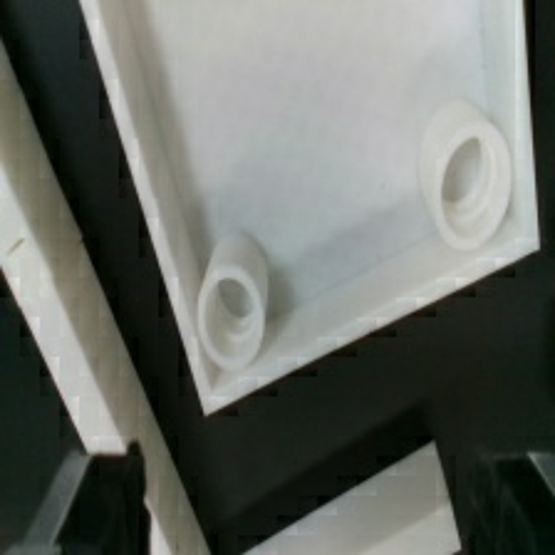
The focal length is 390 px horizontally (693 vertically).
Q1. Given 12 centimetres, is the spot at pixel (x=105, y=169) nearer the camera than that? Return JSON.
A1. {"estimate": false}

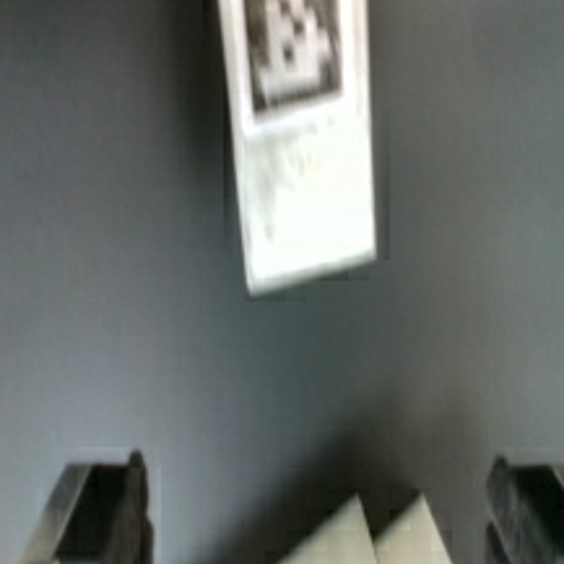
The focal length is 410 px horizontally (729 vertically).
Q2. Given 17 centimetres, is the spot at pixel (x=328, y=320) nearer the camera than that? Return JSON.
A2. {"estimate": true}

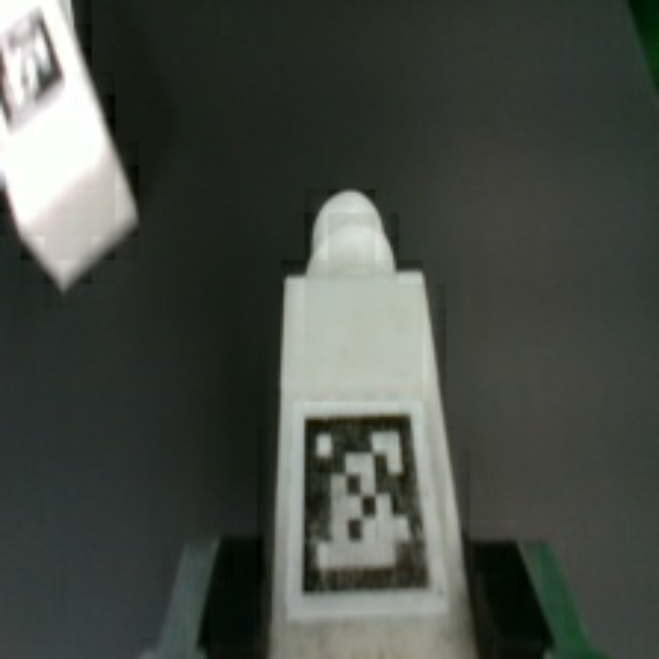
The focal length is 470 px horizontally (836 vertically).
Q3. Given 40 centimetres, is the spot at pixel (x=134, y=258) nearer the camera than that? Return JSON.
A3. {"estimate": true}

